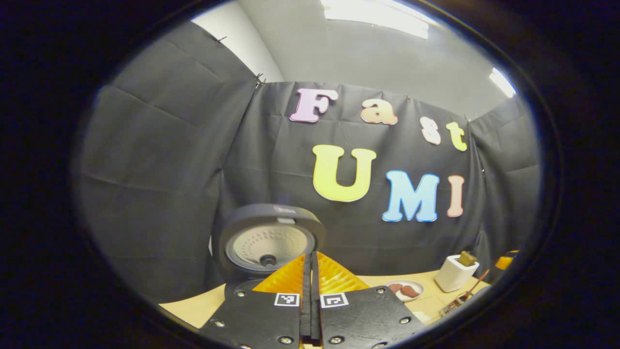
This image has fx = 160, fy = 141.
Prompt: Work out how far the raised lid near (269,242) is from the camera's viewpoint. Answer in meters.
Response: 0.317

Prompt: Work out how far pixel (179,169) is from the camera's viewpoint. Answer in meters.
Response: 0.538

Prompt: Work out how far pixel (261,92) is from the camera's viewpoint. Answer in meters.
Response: 1.043

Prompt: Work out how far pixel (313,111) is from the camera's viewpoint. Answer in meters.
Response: 0.962

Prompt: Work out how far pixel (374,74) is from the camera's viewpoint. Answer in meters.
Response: 1.915

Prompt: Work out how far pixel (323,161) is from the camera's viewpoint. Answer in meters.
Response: 0.847

